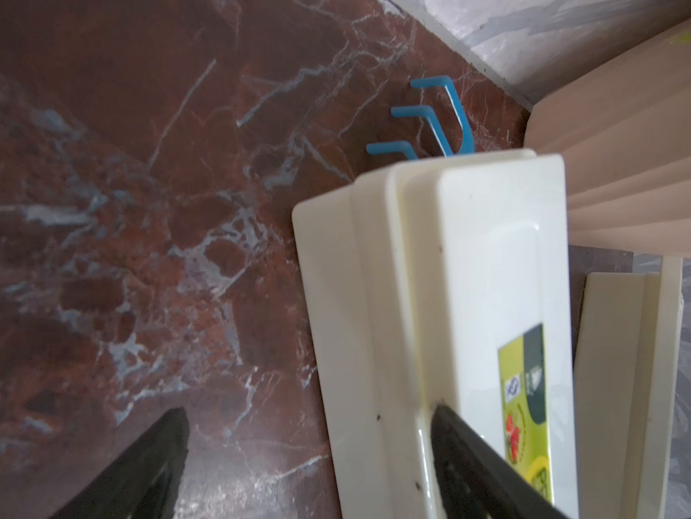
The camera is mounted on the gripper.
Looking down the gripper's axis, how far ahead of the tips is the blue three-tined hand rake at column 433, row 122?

The blue three-tined hand rake at column 433, row 122: 5.7 inches.

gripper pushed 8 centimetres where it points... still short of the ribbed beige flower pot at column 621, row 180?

yes

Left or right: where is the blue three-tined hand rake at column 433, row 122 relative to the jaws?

Right!

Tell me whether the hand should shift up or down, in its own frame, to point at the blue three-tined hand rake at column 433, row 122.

Shift up.

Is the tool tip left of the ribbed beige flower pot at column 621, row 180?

yes

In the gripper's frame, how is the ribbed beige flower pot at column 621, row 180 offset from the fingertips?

It's 9.9 inches right, 1.4 inches up and 6.7 inches forward in the gripper's frame.

